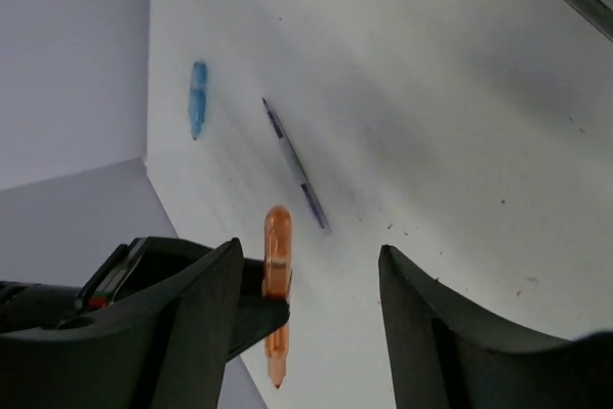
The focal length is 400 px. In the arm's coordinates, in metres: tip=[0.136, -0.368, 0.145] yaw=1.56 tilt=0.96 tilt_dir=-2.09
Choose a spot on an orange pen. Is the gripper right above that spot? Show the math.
Orange pen: at (277, 283)
Where the gripper would land: (502, 171)
Gap right in the image: about -0.035 m
Gap up in the image: about -0.038 m
Image right, in the arm's axes = (cos(yaw), sin(yaw)) = (cos(1.56), sin(1.56)) = (0.011, 1.000)
Image up, in the arm's axes = (-sin(yaw), cos(yaw)) = (-1.000, 0.011)
Move = gap right * image right + gap up * image up = -0.035 * (0.011, 1.000) + (-0.038) * (-1.000, 0.011) = (0.038, -0.035) m
Goal = tip + move = (0.136, -0.368) + (0.038, -0.035) = (0.174, -0.403) m
Length of the move = sqrt(0.038^2 + (-0.035)^2) = 0.052 m
Lined up (within 0.02 m)? 0.052 >= 0.02, so no
